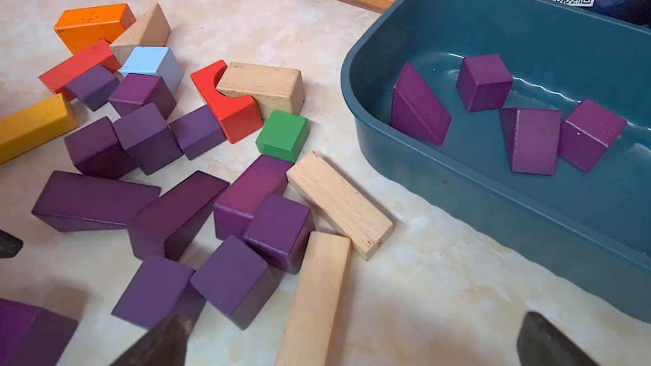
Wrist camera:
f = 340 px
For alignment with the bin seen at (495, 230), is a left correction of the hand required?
no
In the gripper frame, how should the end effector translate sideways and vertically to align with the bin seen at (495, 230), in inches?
3.3 inches right, 1.8 inches down
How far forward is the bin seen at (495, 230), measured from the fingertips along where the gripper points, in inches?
roughly 3.7 inches
